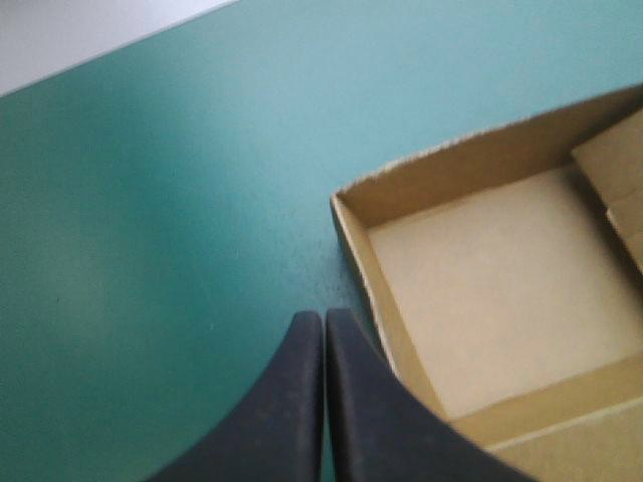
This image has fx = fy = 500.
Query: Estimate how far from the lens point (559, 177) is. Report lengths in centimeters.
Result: 44.5
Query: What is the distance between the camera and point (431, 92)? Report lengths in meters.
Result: 0.500
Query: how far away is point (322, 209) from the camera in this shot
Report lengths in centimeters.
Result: 46.7
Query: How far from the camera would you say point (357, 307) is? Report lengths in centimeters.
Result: 43.2
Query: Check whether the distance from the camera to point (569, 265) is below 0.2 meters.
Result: no
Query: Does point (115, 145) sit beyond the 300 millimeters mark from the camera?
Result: yes
